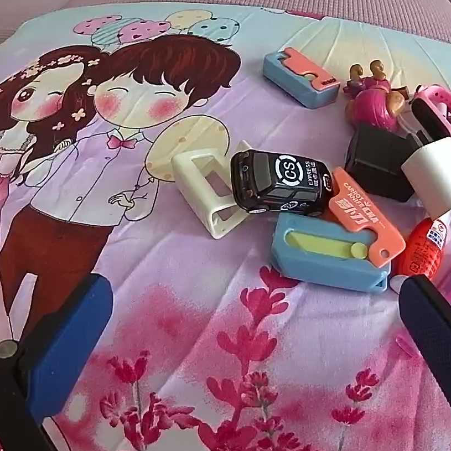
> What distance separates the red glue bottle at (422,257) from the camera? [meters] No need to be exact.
0.18 meters
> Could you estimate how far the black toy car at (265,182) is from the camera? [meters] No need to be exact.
0.17 meters
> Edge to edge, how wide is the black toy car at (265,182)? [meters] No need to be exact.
0.03 meters
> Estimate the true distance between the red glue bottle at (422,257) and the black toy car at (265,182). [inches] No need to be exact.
4 inches
